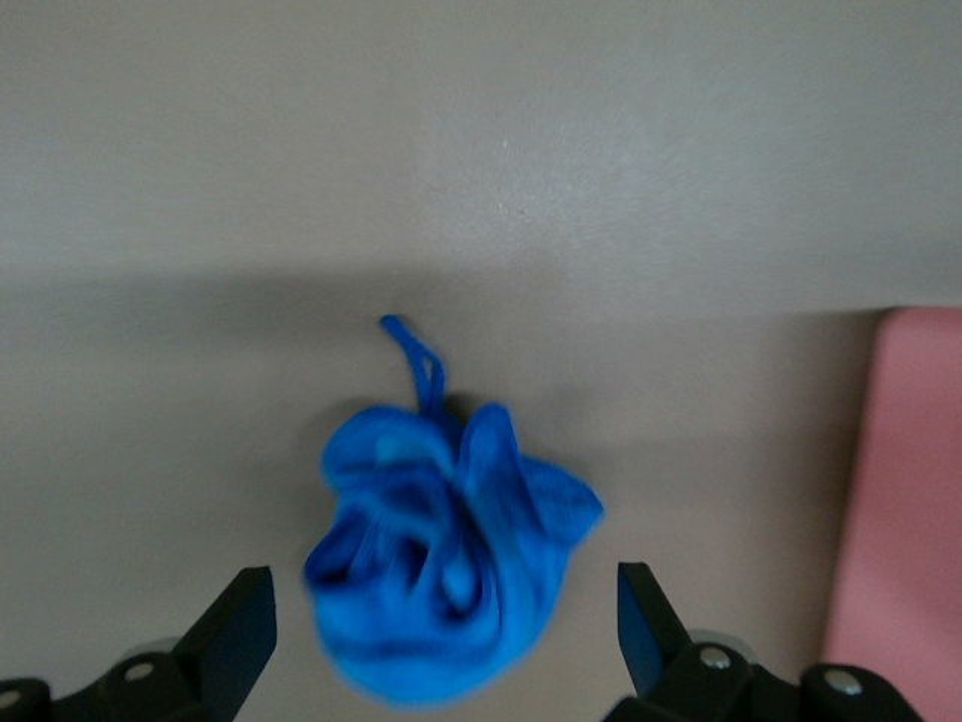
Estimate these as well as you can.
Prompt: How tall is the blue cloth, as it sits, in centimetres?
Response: approx. 4.5 centimeters

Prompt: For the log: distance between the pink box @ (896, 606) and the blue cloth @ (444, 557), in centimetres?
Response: approx. 17.9 centimeters

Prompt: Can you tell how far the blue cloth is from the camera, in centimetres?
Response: approx. 21.3 centimeters

